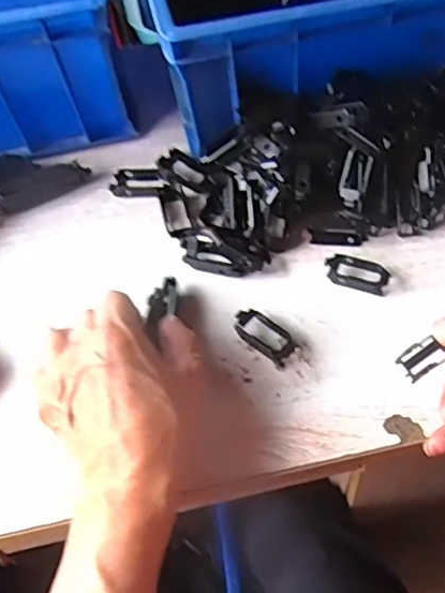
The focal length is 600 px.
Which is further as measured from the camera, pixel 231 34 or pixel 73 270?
pixel 73 270

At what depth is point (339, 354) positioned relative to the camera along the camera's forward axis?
1.417ft

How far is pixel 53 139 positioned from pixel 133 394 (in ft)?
0.95

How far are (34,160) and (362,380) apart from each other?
13.34 inches

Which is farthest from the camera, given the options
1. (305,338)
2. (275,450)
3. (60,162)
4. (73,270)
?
(60,162)

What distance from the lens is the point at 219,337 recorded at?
0.45 m

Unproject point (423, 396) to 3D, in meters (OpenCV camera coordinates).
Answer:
(0.140, 0.070, 0.397)

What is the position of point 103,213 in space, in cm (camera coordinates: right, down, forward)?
(-9.5, -6.6, 52.3)

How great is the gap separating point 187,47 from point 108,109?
121mm

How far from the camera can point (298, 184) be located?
47.0 centimetres

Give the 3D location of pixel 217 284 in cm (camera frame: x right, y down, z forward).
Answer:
(-0.2, -0.7, 46.9)

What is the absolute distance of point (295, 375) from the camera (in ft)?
1.39

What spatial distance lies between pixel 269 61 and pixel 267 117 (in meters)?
0.04

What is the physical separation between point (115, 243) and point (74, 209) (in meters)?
0.05

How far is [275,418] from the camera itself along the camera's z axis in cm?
40.5

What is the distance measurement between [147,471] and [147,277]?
0.18 meters

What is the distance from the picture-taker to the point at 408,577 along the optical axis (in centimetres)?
101.8

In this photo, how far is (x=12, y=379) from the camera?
446 mm

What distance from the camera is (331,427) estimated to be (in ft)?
1.32

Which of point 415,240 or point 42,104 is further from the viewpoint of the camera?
point 42,104

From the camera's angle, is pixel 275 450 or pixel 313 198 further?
pixel 313 198

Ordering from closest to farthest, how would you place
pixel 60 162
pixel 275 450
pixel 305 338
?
1. pixel 275 450
2. pixel 305 338
3. pixel 60 162

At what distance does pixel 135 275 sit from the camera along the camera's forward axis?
0.48 meters
